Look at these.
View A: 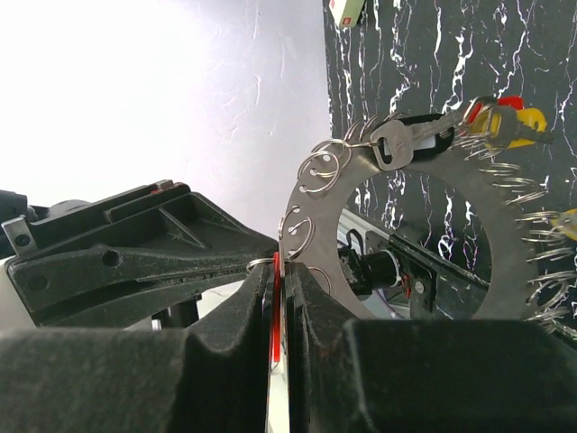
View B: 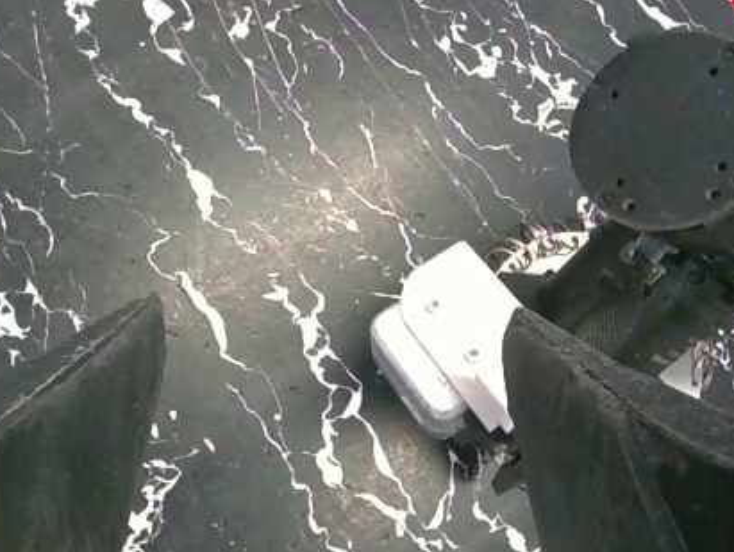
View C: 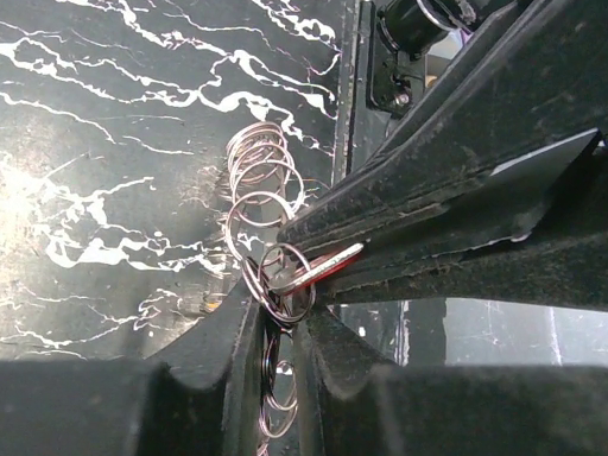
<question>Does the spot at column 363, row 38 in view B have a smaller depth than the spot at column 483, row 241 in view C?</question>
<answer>no</answer>
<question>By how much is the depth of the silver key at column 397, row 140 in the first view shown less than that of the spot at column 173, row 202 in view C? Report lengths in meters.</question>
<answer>0.173 m</answer>
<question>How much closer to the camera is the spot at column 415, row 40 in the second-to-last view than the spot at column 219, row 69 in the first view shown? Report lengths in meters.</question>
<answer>0.300 m</answer>
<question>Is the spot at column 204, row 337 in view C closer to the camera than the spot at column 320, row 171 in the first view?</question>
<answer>yes</answer>
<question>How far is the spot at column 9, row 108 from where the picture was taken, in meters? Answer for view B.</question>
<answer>~0.357 m</answer>
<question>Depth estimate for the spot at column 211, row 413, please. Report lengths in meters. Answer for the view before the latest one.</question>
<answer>~0.362 m</answer>
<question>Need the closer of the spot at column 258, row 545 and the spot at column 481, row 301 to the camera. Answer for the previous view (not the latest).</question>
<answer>the spot at column 481, row 301</answer>
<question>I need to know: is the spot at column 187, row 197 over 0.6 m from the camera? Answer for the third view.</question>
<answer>no</answer>
